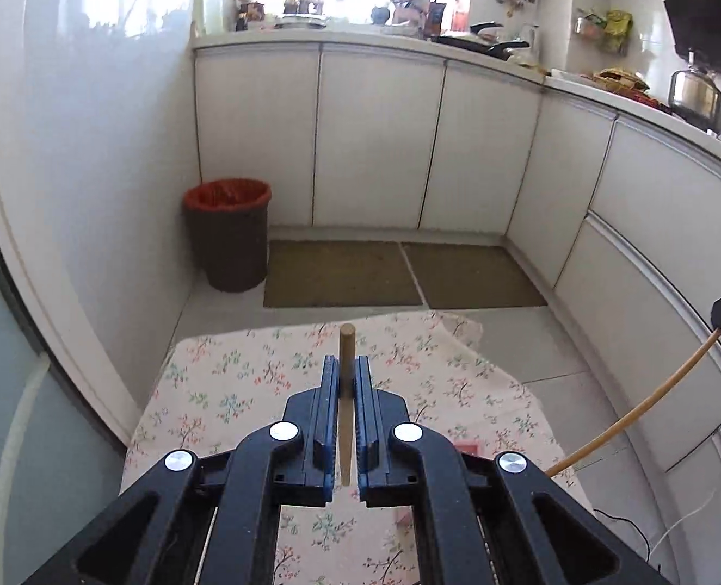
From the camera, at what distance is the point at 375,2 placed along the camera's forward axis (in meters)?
1.148

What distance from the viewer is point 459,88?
3.077 ft

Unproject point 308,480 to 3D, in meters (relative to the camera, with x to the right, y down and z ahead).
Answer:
(-0.012, 0.046, 0.072)

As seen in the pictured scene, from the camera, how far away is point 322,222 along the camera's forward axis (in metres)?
1.223

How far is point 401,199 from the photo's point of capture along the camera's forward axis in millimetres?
1198

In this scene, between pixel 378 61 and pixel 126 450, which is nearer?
pixel 126 450

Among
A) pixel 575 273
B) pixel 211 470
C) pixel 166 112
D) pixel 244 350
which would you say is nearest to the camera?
pixel 211 470

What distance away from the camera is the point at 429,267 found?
1239 mm

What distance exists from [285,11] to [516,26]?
1.125 m

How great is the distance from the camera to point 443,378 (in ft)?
1.690

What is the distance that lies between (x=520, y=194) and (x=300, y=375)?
116.0 centimetres

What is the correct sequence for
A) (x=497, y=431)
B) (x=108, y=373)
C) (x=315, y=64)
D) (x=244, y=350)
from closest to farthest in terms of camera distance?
(x=108, y=373) → (x=497, y=431) → (x=244, y=350) → (x=315, y=64)

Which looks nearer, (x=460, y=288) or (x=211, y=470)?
(x=211, y=470)

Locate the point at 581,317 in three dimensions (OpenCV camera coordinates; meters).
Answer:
(0.703, 0.084, 0.901)

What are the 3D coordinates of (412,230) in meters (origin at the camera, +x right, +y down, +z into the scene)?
(0.205, -0.243, 1.305)

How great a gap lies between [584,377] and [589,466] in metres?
0.322

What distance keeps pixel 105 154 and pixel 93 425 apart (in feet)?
1.550

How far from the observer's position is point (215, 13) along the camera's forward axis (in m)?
0.781

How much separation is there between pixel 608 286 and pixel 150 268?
123.3 cm

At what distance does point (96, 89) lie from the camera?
0.365 metres

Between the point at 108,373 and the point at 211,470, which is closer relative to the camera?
the point at 211,470

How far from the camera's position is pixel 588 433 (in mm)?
703

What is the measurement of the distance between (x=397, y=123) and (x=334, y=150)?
0.758 ft
